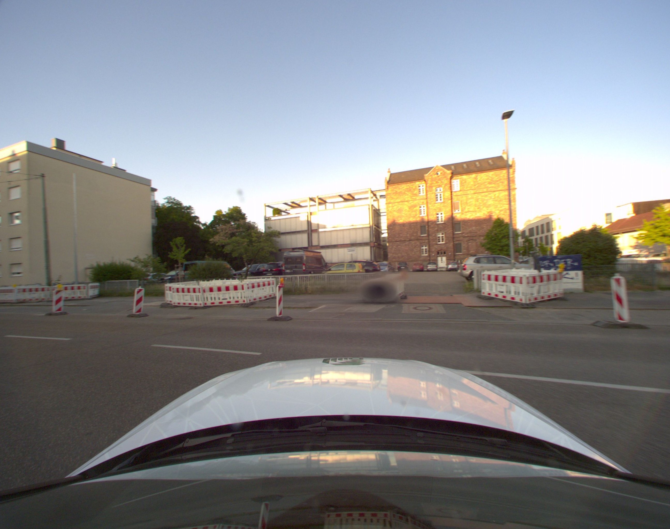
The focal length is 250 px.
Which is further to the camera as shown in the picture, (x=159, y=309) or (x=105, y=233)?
(x=105, y=233)

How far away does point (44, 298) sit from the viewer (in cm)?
1761

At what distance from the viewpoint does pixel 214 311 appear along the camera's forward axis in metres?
11.4

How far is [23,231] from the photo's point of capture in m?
26.7

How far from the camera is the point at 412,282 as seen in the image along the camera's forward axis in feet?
57.1

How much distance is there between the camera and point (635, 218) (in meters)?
47.0

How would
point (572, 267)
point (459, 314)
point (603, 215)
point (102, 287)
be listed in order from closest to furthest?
point (459, 314) → point (572, 267) → point (102, 287) → point (603, 215)

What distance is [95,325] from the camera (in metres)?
9.18

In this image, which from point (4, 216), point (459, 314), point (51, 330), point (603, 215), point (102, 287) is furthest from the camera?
point (603, 215)

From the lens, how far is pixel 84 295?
17919mm

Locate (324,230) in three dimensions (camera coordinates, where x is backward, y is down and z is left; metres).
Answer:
(-54.79, -6.96, 3.23)

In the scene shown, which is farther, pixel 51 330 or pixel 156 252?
pixel 156 252

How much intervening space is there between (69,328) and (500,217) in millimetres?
45120

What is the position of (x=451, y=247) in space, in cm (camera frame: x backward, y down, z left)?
(-4570, -290, -2043)

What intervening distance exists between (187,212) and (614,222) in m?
86.4

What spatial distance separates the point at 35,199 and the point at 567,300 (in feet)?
148

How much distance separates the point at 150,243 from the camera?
125 ft

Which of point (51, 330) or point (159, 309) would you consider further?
point (159, 309)

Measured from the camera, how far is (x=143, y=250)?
36953 millimetres

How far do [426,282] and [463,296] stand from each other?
5652 mm

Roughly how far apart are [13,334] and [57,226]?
30.1m

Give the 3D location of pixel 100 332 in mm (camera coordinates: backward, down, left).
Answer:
(-7789, 2131, 7435)

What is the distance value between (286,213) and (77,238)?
44.2 m
